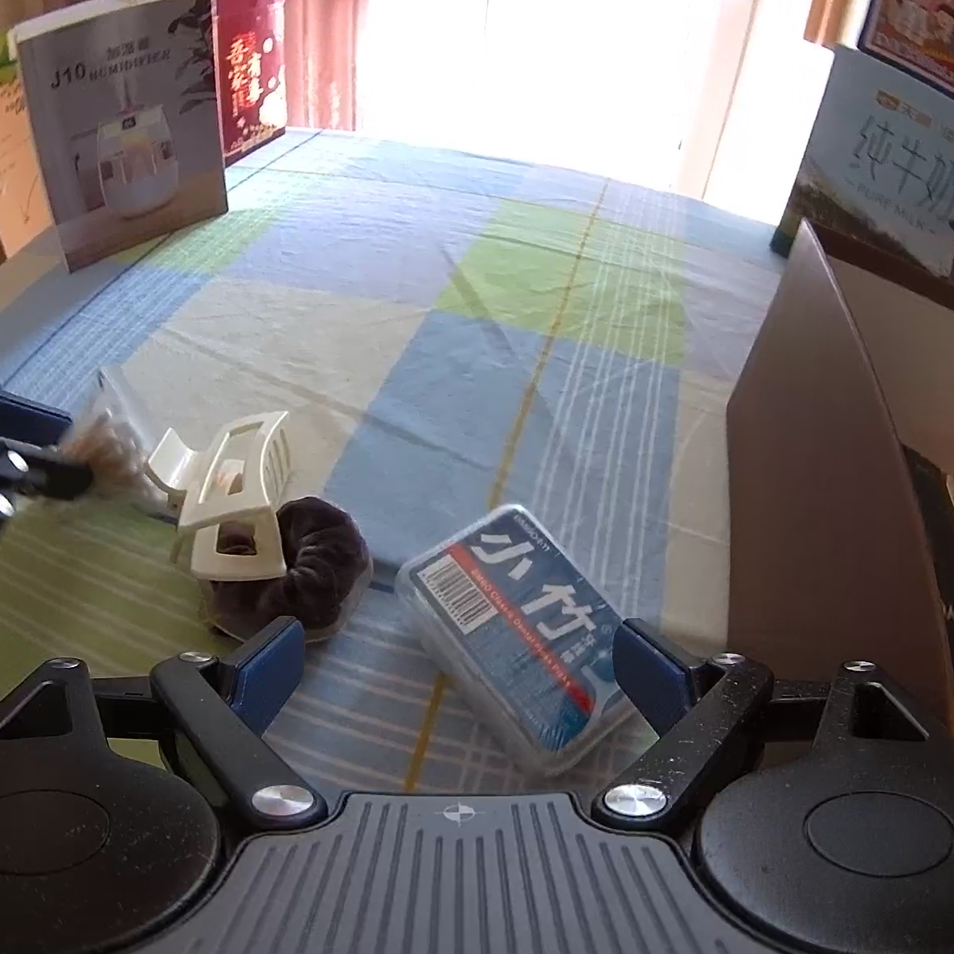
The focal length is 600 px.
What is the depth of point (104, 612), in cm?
20.6
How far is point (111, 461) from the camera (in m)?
0.21
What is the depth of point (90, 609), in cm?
20.6
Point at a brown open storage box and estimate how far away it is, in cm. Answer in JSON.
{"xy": [822, 442], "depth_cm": 17.0}
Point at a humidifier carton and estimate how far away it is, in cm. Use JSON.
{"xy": [131, 120], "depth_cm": 30.2}
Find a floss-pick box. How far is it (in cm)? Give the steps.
Pixel: (525, 619)
Edge pixels: (461, 687), (589, 580)
Apparent span = √((589 − 461)² + (687 − 580)²) = 167 px
Actual span ≈ 5.6 cm
Distance = focal length × actual span ÷ apparent span = 600 × 5.6 ÷ 167 = 20.1 cm
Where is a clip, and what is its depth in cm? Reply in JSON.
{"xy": [231, 506], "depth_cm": 18.2}
